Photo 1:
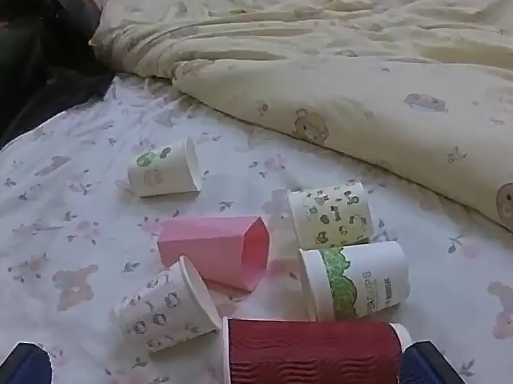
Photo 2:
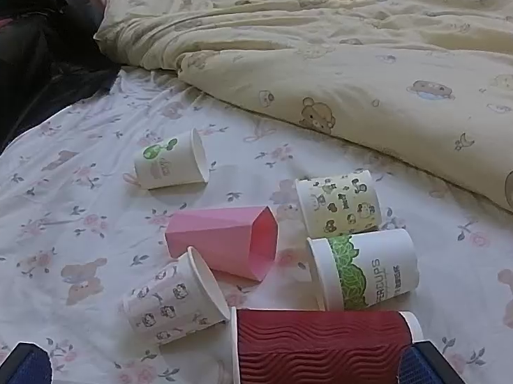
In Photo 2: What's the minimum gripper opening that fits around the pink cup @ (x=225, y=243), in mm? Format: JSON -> {"result_mm": 60}
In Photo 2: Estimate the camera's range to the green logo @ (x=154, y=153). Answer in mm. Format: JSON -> {"result_mm": 516}
